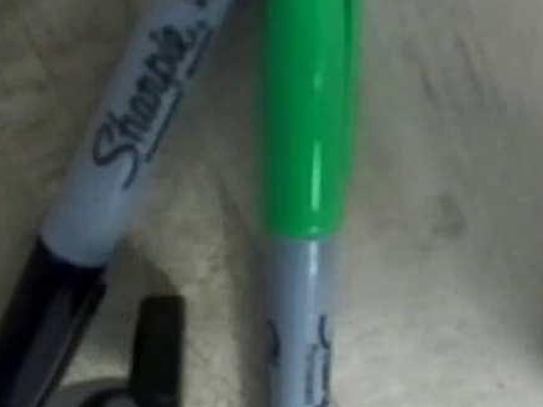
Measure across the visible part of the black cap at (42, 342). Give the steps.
Actual size ≈ 1.4 cm
Edge pixels: (0, 325), (74, 356)
Apparent size = sqrt((74 - 0)^2 + (356 - 325)^2) = 80 px
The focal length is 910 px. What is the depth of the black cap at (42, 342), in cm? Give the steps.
Distance = focal length * actual size / apparent size = 910 * 1.4 / 80 = 15.9 cm
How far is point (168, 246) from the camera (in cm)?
15.9
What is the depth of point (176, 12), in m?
0.13
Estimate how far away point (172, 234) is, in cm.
15.8
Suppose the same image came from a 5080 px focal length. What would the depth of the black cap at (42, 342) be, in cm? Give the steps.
Distance = focal length * actual size / apparent size = 5080 * 1.4 / 80 = 88.9 cm
